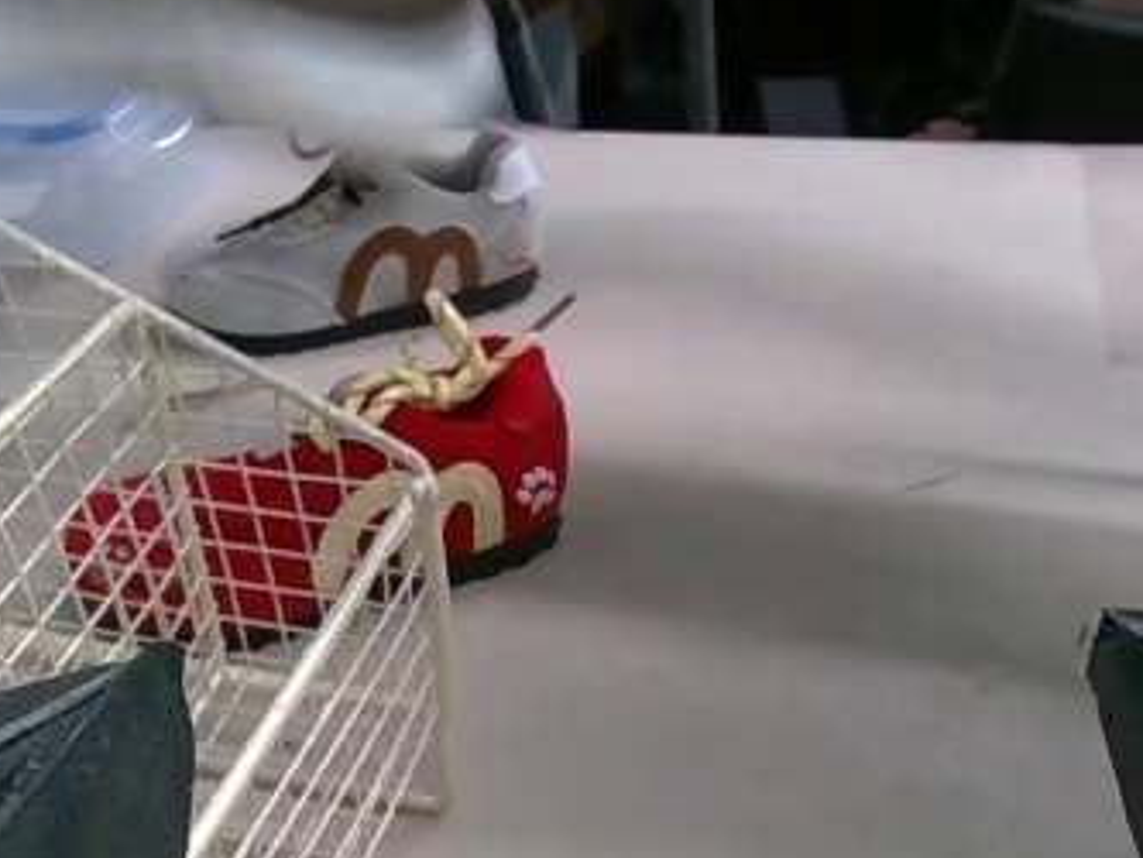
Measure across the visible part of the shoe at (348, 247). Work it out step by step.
Actual size: about 17.0 cm
Endpoints: (164, 285), (540, 208)
Apparent size = sqrt((540 - 164)^2 + (285 - 208)^2) = 384 px
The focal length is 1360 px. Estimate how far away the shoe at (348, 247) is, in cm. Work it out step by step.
Depth = focal length * actual size / apparent size = 1360 * 17.0 / 384 = 60.2 cm
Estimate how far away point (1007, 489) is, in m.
0.45
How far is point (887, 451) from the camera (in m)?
0.47
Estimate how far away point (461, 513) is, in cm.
43.2
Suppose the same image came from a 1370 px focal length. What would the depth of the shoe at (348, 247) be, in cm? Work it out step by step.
Depth = focal length * actual size / apparent size = 1370 * 17.0 / 384 = 60.7 cm
